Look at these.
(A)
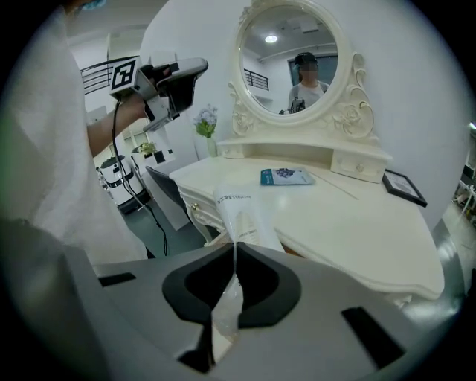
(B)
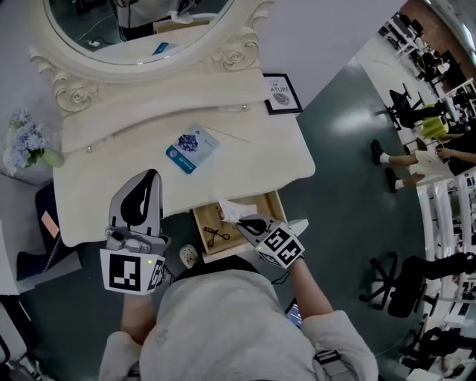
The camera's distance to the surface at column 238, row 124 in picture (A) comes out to 593 mm.
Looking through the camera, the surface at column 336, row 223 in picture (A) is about 150 mm away.
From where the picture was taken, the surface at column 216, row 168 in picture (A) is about 497 mm away.
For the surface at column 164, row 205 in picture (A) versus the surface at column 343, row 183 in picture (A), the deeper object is the surface at column 164, row 205 in picture (A).
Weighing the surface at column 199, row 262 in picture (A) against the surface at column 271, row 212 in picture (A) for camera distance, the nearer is the surface at column 199, row 262 in picture (A).
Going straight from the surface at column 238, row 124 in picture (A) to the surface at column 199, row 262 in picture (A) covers 675 mm.
